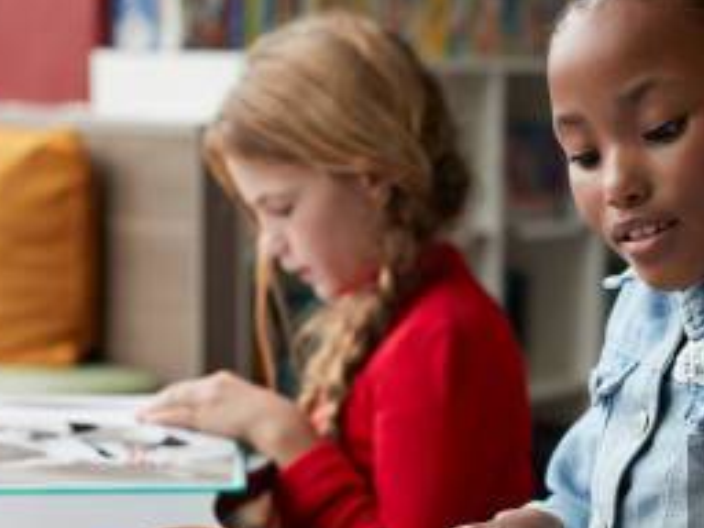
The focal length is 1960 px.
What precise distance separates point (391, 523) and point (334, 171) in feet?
1.14

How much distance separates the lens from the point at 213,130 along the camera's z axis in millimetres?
1851

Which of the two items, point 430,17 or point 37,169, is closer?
point 37,169

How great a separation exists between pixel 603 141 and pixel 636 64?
0.15 feet

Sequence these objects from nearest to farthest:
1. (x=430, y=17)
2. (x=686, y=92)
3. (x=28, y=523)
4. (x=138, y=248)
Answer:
(x=686, y=92)
(x=28, y=523)
(x=138, y=248)
(x=430, y=17)

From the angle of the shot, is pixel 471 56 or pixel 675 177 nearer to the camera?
pixel 675 177

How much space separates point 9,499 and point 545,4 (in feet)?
10.4

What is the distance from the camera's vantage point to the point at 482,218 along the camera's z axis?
3.98 meters

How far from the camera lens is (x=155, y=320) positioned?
3230 mm

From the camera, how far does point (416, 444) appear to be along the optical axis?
1655 mm

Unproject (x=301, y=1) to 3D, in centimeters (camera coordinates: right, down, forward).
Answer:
(-10, -51, 385)

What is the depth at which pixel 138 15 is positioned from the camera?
12.0 feet

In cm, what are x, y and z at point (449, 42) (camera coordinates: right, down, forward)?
(21, -47, 416)

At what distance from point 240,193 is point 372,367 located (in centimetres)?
26

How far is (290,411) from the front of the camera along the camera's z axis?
171 centimetres

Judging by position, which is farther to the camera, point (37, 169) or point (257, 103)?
point (37, 169)

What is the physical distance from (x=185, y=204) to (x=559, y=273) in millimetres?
1446

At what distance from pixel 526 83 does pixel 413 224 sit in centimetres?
260

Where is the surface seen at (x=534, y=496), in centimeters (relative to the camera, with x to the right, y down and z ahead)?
(16, 21, 173)

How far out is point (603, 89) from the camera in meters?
1.05

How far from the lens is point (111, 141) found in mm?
3267

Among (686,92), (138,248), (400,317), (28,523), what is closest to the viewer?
(686,92)

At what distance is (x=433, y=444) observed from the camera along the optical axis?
5.43 feet
